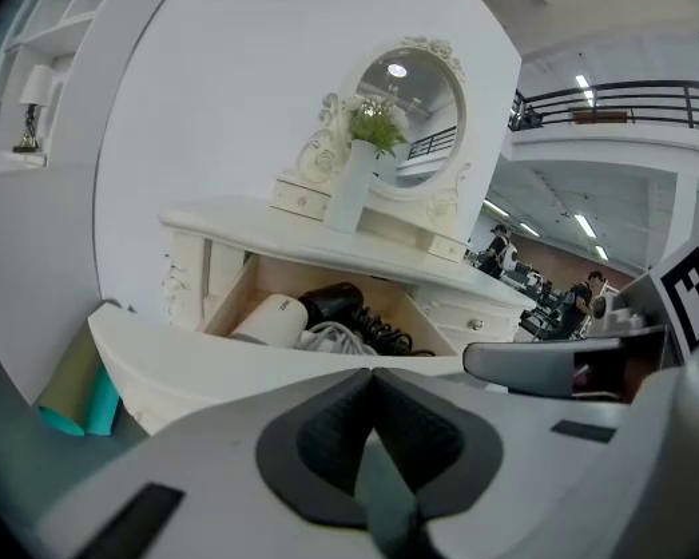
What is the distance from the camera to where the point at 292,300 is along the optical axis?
0.271 metres

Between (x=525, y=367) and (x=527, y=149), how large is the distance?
11.638 ft

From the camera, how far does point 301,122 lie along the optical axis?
21.00 inches

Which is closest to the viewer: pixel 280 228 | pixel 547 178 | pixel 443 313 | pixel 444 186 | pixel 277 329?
pixel 277 329

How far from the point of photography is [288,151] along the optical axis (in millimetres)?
566

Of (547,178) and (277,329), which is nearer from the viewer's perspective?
(277,329)

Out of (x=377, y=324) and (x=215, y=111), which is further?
(x=215, y=111)

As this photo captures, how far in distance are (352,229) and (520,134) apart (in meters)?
3.479

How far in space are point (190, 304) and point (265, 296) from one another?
0.141 meters

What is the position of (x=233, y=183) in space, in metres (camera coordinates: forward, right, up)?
(0.576, -0.386, 0.303)

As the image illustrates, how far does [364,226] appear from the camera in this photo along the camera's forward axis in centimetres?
68.4

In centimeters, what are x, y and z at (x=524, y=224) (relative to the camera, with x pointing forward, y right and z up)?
(427.0, 483.8, 147.8)

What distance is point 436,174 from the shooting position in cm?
68.3

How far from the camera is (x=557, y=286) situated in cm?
397.5

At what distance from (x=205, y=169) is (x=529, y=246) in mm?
7383

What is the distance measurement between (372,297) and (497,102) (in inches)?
42.41

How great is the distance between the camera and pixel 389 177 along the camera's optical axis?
71.0 cm

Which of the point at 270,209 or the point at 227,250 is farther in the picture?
the point at 270,209

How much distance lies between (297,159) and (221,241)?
443mm

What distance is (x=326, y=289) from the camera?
1.122 ft

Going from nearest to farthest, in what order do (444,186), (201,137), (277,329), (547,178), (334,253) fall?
1. (277,329)
2. (334,253)
3. (201,137)
4. (444,186)
5. (547,178)

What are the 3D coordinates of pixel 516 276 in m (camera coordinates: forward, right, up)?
(4.365, 4.450, 0.015)

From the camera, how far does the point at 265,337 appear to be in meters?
0.198
